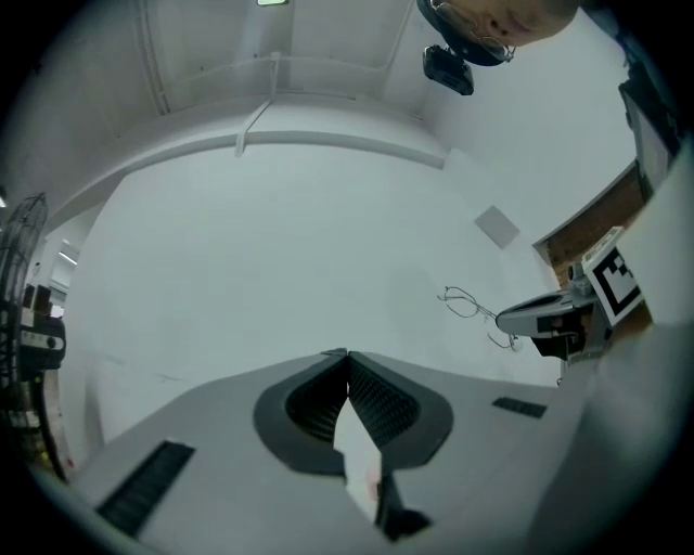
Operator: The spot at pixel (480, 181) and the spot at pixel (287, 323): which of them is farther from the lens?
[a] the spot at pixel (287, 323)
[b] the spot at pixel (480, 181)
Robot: b
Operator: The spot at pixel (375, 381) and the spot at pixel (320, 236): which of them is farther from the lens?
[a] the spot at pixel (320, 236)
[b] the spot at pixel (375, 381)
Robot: a
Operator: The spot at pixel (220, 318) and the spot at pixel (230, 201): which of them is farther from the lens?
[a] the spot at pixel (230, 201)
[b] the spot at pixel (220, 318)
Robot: a
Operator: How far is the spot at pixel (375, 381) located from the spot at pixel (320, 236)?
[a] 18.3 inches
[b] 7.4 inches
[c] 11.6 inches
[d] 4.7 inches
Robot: a
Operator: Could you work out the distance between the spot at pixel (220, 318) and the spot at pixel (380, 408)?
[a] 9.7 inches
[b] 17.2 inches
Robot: b
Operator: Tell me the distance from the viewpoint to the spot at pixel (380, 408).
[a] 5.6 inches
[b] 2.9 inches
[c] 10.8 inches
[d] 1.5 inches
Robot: b
